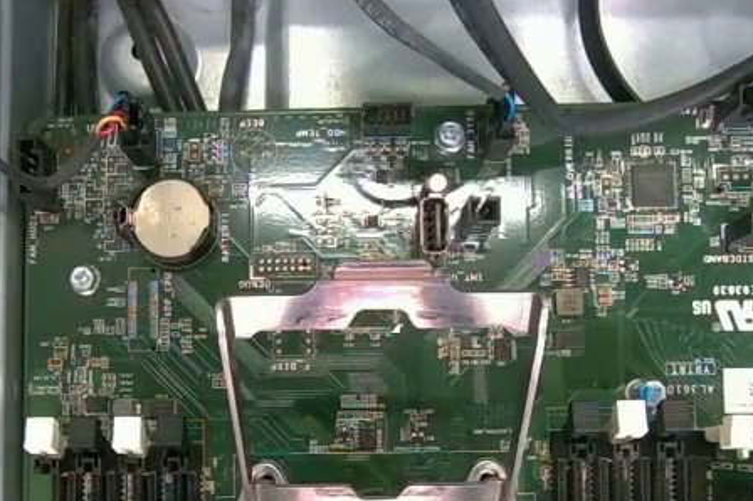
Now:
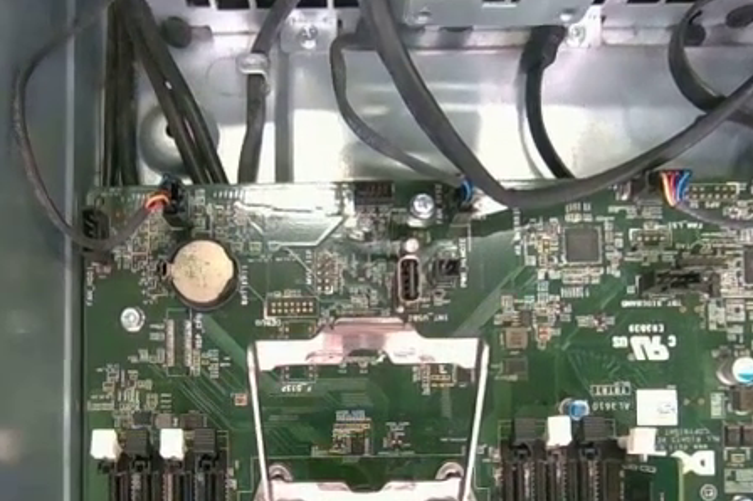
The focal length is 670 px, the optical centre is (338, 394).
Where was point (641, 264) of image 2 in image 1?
[728, 209]
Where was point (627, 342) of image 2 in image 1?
[711, 307]
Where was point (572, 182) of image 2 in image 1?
[642, 104]
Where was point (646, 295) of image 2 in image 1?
[734, 248]
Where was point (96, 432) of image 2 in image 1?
[31, 420]
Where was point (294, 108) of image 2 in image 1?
[290, 24]
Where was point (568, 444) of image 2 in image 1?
[643, 437]
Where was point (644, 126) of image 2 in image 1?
[726, 41]
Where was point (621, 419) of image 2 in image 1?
[703, 406]
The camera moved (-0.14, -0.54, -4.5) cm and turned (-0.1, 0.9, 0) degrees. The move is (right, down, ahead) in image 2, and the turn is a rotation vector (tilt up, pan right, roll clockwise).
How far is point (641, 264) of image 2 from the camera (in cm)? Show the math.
Same point in image 1: (728, 209)
Lens distortion: small
With the camera's turn undone = (728, 209) rotated by (0.1, -0.9, 0) degrees = (714, 209)
Shift in x = 714 - 641 = 73 px
Pixels from centre = 714 - 338 = 376 px
Depth = (focal length * move right - pixels from centre * move ahead) / shift = (670 * (-0.14) - 376 * (-4.5)) / 73 = (-93.8 - (-1692)) / 73 = 1598.2 / 73 = 21.9 cm
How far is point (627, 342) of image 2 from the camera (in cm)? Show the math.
Same point in image 1: (711, 307)
Lens distortion: small
With the camera's turn undone = (711, 307) rotated by (0.1, -0.9, 0) degrees = (697, 307)
Shift in x = 697 - 627 = 70 px
Pixels from centre = 697 - 338 = 359 px
Depth = (focal length * move right - pixels from centre * move ahead) / shift = (670 * (-0.14) - 359 * (-4.5)) / 70 = (-93.8 - (-1615.5)) / 70 = 1521.7 / 70 = 21.7 cm
